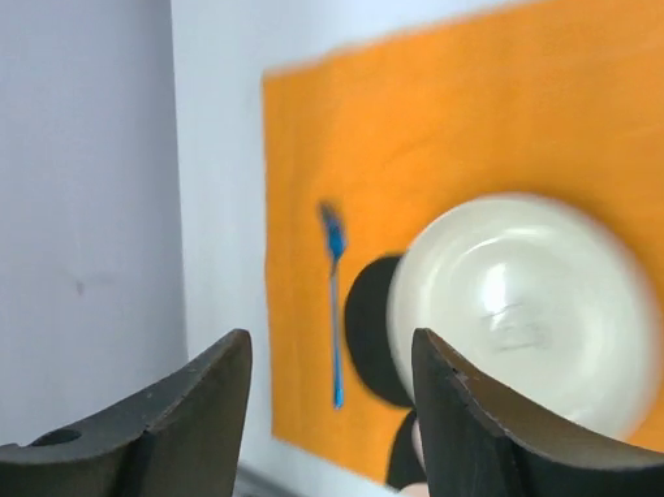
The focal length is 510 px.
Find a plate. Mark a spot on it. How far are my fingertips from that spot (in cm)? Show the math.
Where the fingertips would meet: at (330, 337), depth ≈ 14.9 cm
Plate: at (524, 284), depth ≈ 37.5 cm
Forward = object depth − fingertip depth = 37.5 − 14.9 = 22.6 cm
Right of the fingertips ≈ 13.7 cm
Down from the fingertips ≈ -0.9 cm
Distance = √(forward² + right² + down²) = √(22.6² + 13.7² + (-0.9)²) = 26.4 cm
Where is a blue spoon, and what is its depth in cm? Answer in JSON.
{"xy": [336, 243], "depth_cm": 50.5}
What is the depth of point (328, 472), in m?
0.549
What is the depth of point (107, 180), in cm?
70.5
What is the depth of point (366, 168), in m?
0.469
